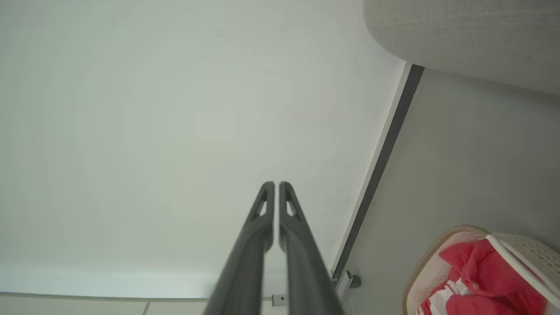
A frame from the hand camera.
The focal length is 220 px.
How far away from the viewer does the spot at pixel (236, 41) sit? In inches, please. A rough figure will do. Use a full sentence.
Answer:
The depth of the spot at pixel (236, 41) is 22 inches.
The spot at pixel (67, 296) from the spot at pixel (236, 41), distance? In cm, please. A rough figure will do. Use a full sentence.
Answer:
A straight line from the spot at pixel (67, 296) to the spot at pixel (236, 41) would be 146 centimeters long.
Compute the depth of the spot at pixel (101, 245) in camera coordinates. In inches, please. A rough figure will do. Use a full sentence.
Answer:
The camera is separated from the spot at pixel (101, 245) by 35 inches.
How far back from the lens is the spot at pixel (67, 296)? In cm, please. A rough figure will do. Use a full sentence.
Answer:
The spot at pixel (67, 296) appears at a camera distance of 103 centimeters.
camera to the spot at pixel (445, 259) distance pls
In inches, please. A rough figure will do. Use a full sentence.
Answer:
The range from the camera to the spot at pixel (445, 259) is 15 inches.
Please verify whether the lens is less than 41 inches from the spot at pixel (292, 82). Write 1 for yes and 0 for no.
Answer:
1
